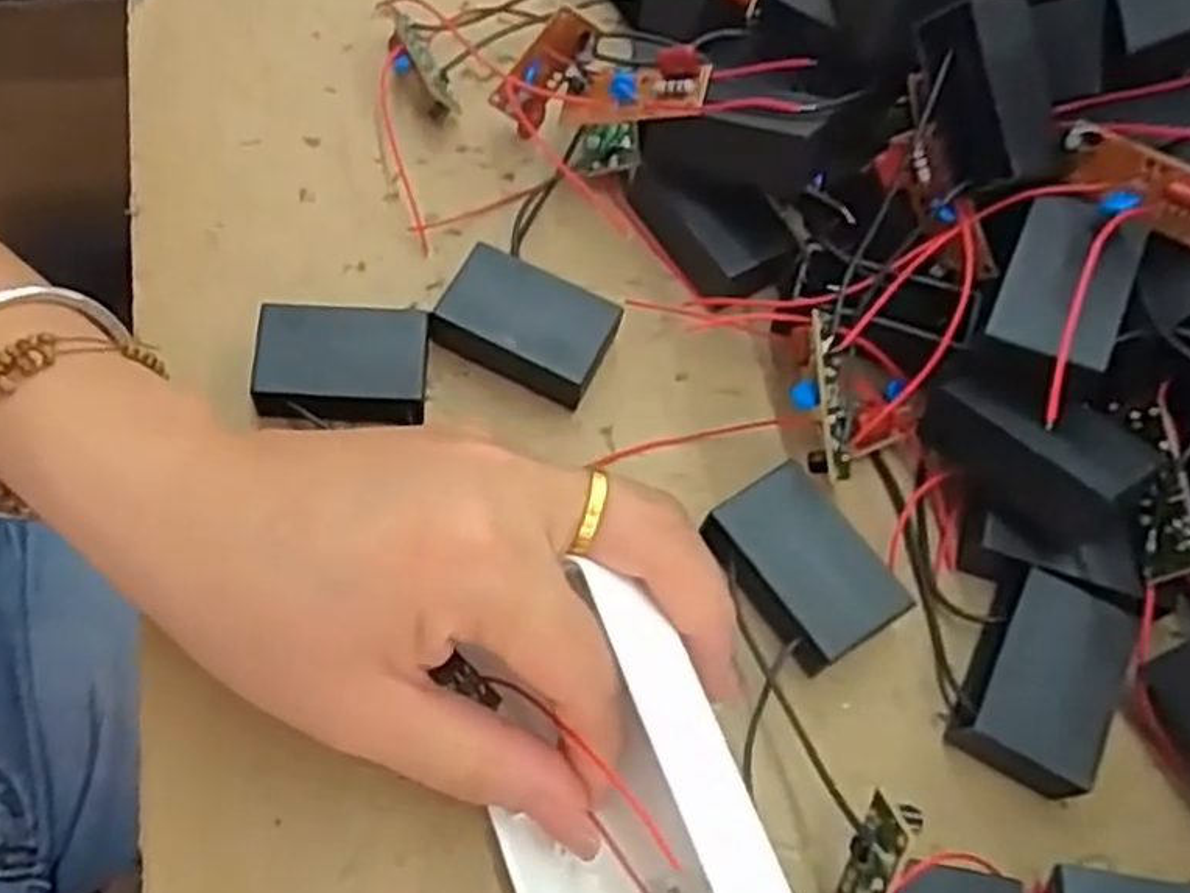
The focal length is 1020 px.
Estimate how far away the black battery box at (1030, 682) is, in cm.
25.4
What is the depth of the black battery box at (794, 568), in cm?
26.5
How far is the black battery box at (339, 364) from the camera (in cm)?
28.9
